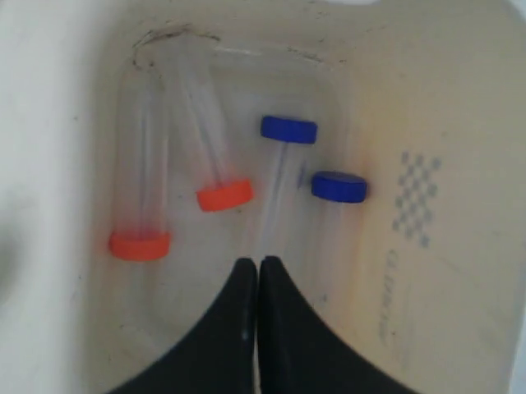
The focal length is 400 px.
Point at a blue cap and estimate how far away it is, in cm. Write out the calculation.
Location: (282, 129)
Edge pixels: (261, 126), (316, 134)
Size in the image = sqrt((316 - 261)^2 + (134 - 126)^2) = 56 px
True size: about 3.6 cm
Depth = focal length * true size / size in the image = 400 * 3.6 / 56 = 25.7 cm
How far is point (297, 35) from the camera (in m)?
0.22
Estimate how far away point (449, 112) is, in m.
0.19
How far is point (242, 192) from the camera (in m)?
0.26
